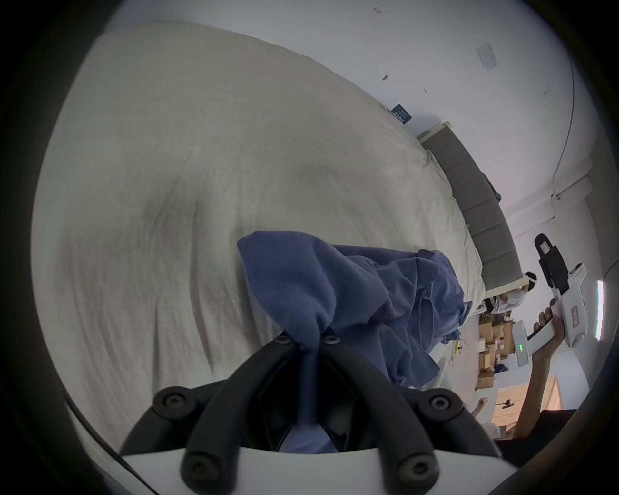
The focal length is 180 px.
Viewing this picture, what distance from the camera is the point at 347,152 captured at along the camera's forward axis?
0.868 feet

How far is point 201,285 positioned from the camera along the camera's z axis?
3.95 inches

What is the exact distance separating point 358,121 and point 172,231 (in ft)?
1.540

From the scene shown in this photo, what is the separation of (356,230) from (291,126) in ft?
0.525

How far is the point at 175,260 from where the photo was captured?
0.308 feet

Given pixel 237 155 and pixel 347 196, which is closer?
pixel 237 155

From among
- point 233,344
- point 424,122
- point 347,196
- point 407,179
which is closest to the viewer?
point 233,344

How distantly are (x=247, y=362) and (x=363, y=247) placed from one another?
0.164m

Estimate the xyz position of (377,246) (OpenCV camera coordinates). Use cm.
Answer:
(8.7, -0.2, 22.4)

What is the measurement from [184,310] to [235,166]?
12.0cm

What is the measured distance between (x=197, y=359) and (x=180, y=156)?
0.490 ft

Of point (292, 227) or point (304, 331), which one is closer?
point (304, 331)

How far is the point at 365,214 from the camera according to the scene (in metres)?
0.233

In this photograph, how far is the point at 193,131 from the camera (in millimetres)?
124

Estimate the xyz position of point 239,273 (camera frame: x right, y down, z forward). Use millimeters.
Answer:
(-48, 17, 118)

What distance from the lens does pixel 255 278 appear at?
106mm

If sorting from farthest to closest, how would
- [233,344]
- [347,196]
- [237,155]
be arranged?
[347,196] → [237,155] → [233,344]

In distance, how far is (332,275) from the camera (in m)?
0.120

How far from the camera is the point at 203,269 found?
104 mm

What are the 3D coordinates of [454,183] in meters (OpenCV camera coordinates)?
(0.914, -0.409, 0.876)

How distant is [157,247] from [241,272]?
6.0cm

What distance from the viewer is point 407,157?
0.544 m
